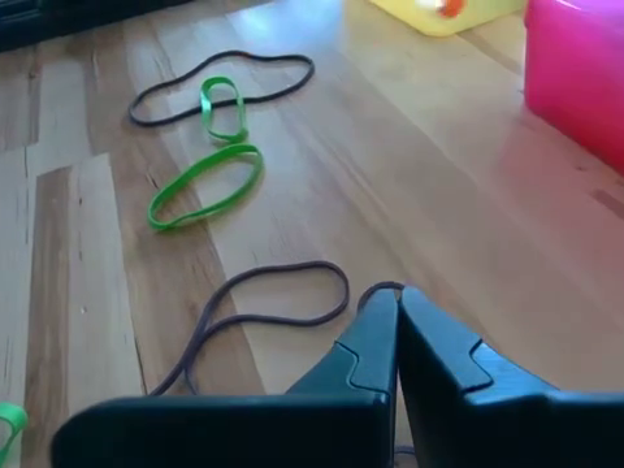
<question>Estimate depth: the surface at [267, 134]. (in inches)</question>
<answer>About 10.7 in.</answer>
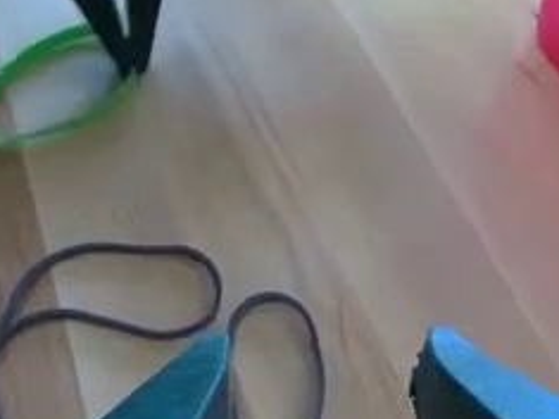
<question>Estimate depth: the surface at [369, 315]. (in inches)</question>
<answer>About 9.3 in.</answer>
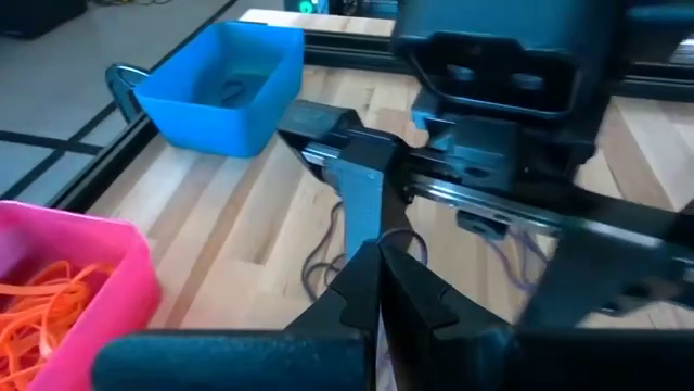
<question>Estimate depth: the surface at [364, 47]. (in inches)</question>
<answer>About 20.2 in.</answer>
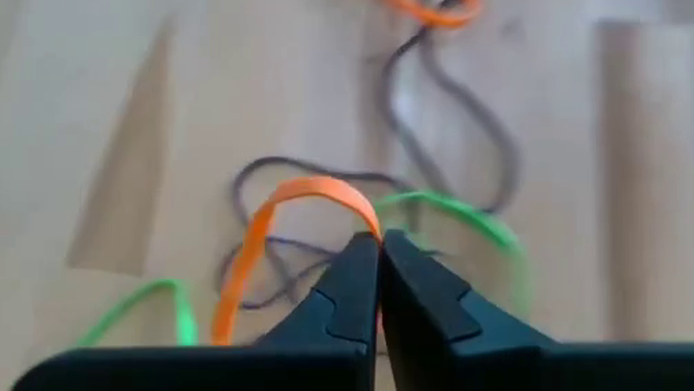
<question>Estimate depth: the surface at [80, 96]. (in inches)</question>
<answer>About 7.5 in.</answer>
